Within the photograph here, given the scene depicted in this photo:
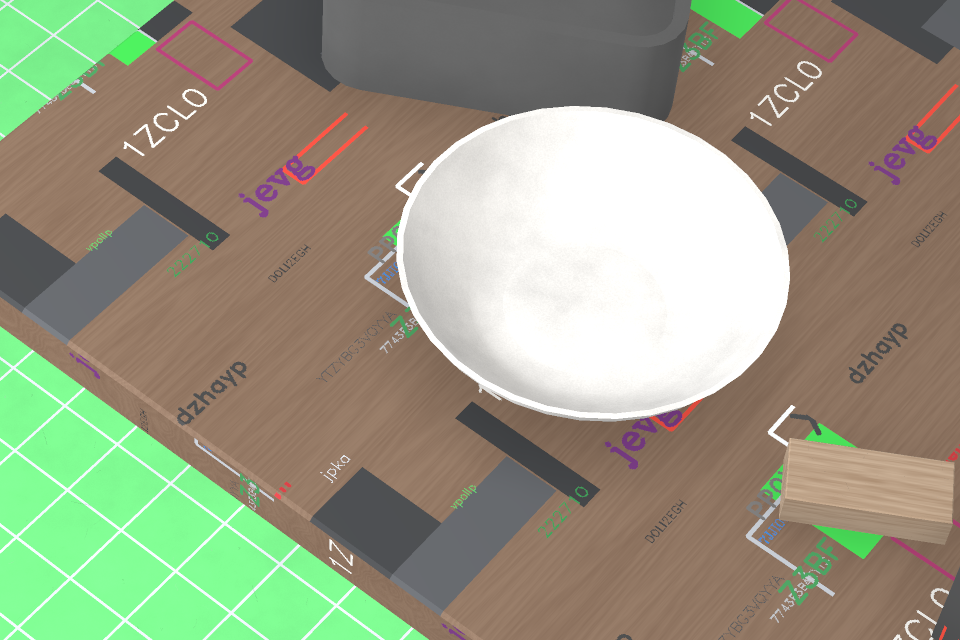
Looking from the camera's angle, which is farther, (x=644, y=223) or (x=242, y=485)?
(x=644, y=223)

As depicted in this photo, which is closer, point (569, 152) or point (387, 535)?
point (387, 535)

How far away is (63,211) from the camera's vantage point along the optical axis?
1262 mm

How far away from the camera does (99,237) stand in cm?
125.4

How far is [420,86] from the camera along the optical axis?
4.299ft

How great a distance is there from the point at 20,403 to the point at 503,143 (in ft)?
3.229

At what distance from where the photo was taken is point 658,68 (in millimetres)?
1278

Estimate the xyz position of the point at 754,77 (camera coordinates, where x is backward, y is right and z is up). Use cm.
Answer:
(-134.3, 14.1, 12.5)

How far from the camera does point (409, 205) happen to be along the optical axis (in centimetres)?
122.0

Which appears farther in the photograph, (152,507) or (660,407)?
(152,507)

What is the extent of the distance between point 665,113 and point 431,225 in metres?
0.155

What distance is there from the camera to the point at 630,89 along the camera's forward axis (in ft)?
4.222

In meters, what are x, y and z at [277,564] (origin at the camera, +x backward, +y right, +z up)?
(-2.074, -0.161, -0.194)

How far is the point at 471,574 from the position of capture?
3.792 ft

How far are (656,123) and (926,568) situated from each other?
0.826 feet

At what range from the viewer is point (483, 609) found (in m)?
1.146

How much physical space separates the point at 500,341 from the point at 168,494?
0.926 m

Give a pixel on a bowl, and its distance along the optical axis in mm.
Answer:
(593,263), 1259 mm
